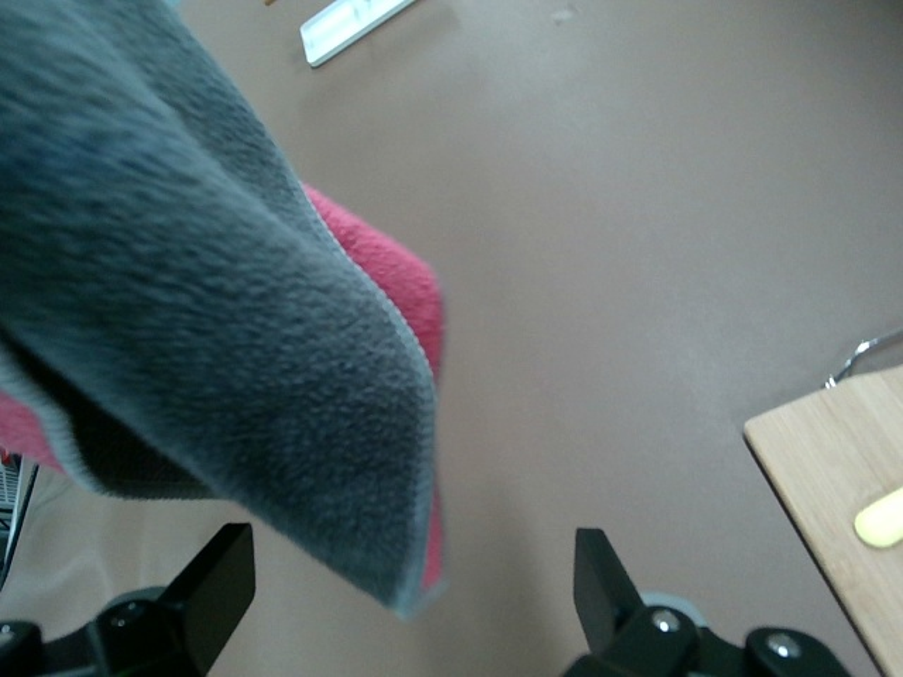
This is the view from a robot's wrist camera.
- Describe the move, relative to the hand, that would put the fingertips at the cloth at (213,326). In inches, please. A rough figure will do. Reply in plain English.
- Shift 2 in to the left, 3 in up and 1 in back.
